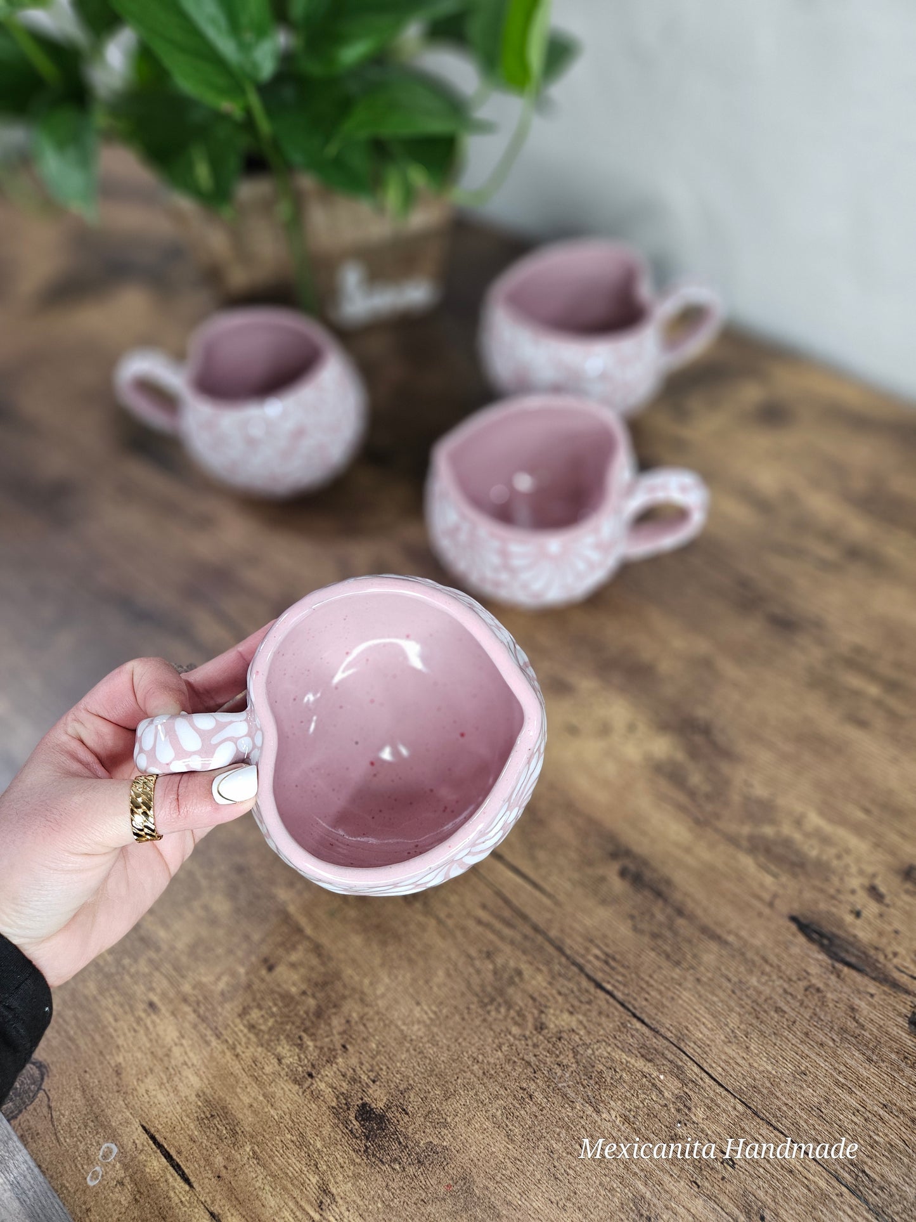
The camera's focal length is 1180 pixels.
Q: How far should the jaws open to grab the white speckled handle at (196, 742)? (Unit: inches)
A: 0.8 in
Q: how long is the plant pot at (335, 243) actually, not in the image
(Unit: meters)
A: 0.145 m
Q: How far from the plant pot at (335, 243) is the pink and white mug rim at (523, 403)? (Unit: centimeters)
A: 18.2 cm
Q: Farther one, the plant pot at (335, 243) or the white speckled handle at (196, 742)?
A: The plant pot
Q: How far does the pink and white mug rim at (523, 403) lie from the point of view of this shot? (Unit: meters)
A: 0.540 m
